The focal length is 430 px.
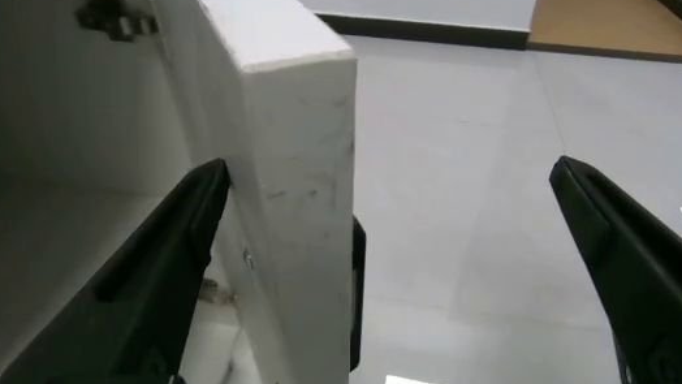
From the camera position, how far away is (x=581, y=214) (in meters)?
0.107

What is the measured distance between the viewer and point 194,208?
10.5 centimetres

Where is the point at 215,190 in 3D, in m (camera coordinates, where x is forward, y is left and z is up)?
(0.116, 0.033, 0.000)

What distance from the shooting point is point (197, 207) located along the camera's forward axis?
0.106 metres

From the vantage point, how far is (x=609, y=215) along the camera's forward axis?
0.096 meters

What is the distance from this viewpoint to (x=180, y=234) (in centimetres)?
9.8

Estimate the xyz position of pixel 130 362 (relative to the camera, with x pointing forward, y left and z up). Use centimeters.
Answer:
(7.3, 3.5, -2.9)

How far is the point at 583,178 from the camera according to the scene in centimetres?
10.9

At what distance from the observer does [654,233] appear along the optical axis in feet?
0.294

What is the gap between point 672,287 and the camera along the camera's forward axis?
75 millimetres

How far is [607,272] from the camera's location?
0.312 ft

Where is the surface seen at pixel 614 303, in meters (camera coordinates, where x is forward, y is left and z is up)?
(0.092, -0.062, -0.025)
